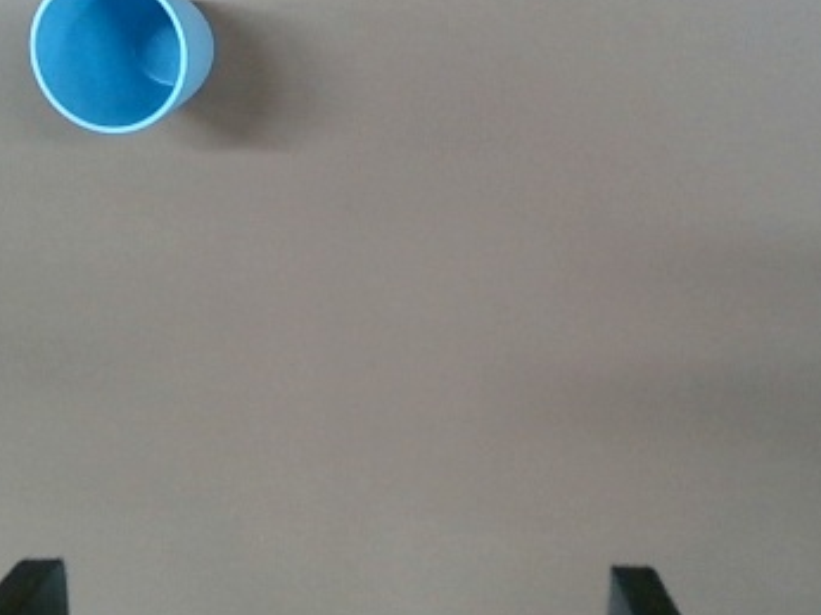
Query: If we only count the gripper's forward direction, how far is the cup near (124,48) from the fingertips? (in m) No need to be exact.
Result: 0.40 meters
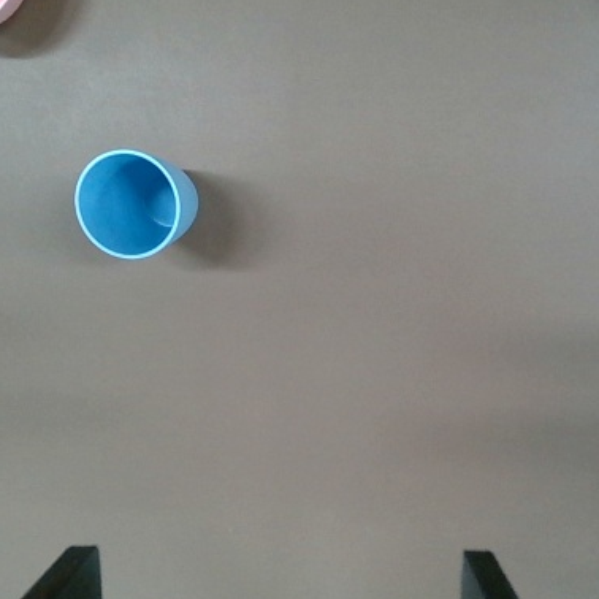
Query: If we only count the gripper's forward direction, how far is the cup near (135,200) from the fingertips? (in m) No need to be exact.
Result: 0.39 meters
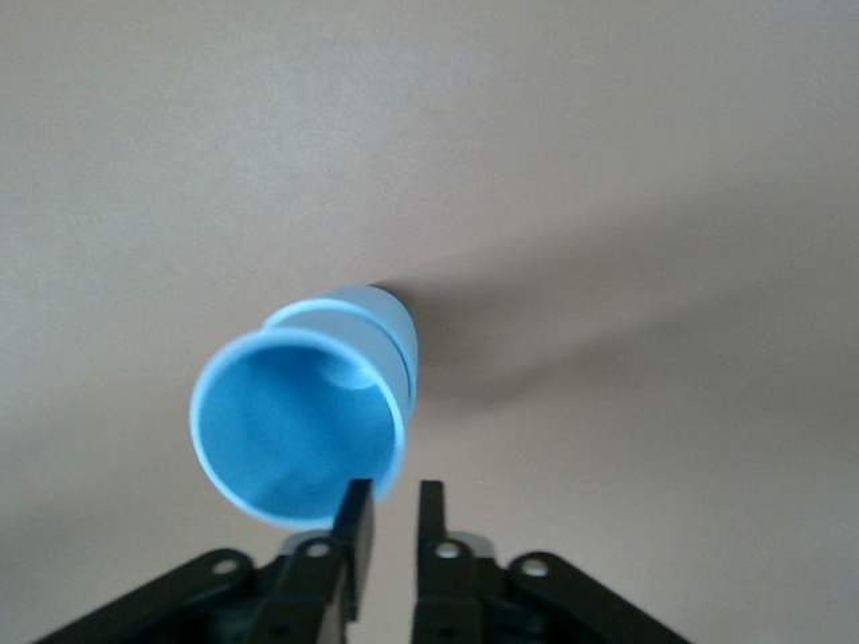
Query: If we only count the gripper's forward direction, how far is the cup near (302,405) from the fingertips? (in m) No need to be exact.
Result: 0.10 meters
